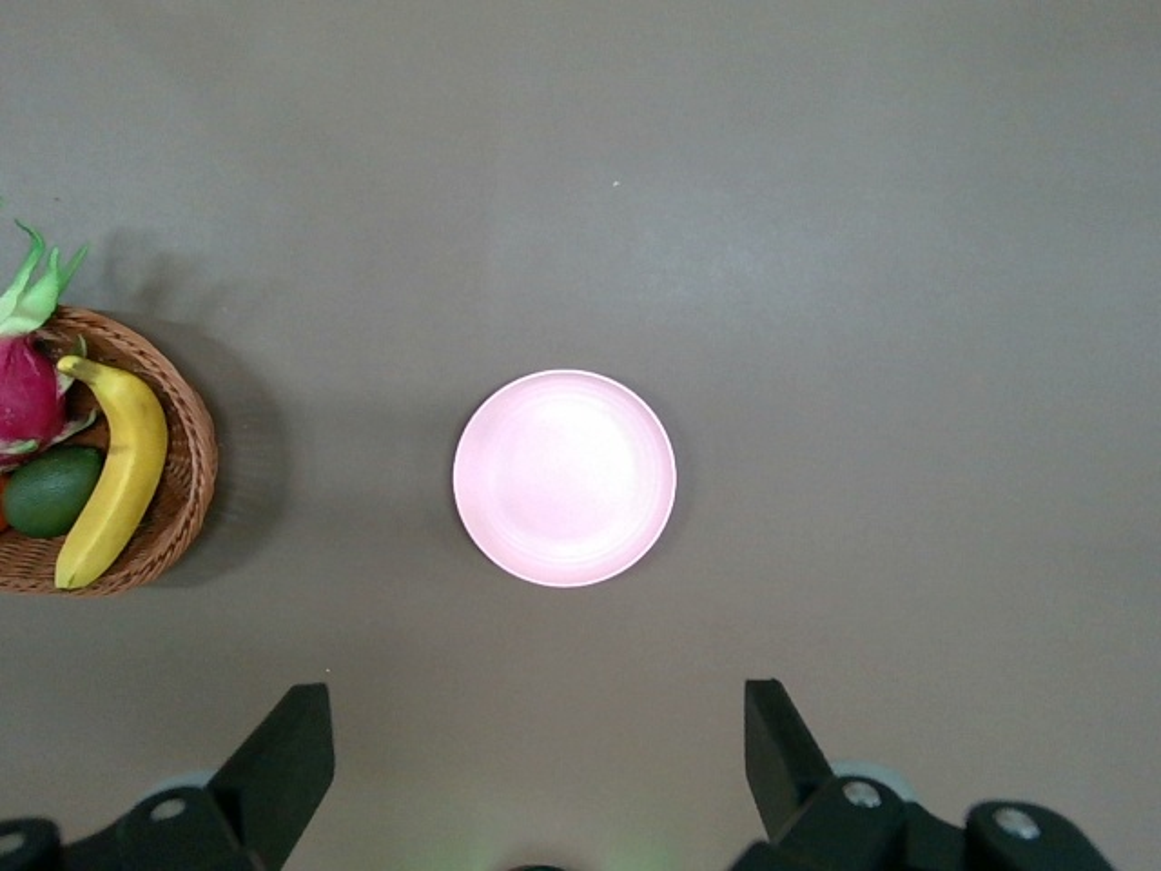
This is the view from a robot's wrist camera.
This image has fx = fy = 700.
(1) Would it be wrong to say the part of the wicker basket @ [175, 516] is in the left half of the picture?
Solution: no
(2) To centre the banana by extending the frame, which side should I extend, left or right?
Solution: left
